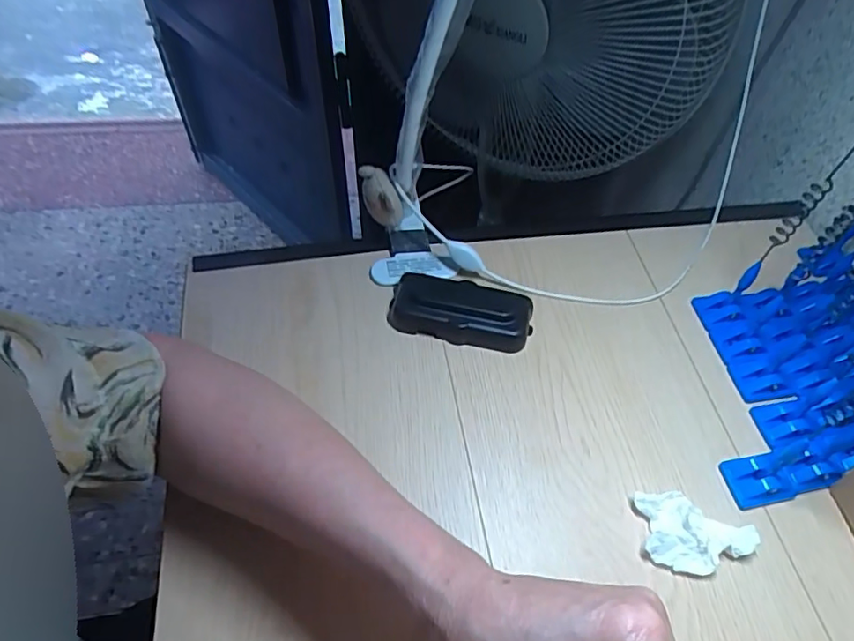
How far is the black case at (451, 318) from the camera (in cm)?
44.3
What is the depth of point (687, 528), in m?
0.356
